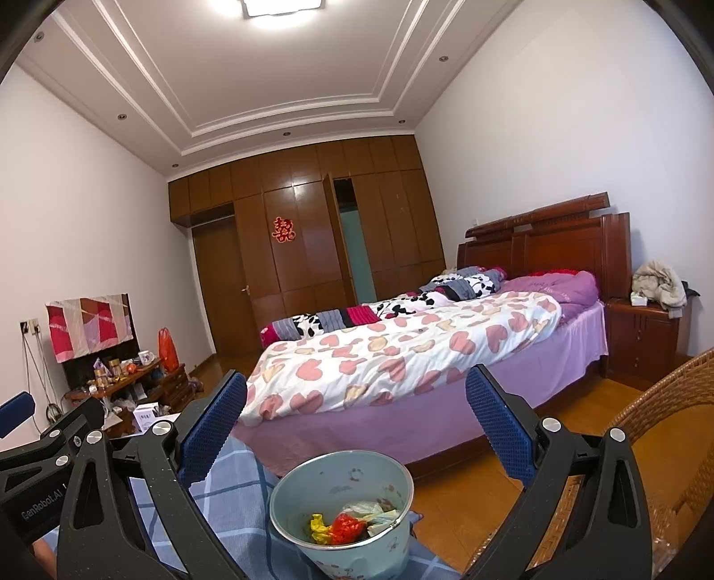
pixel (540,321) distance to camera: 102 centimeters
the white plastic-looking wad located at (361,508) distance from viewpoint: 40 centimeters
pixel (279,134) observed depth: 309 centimeters
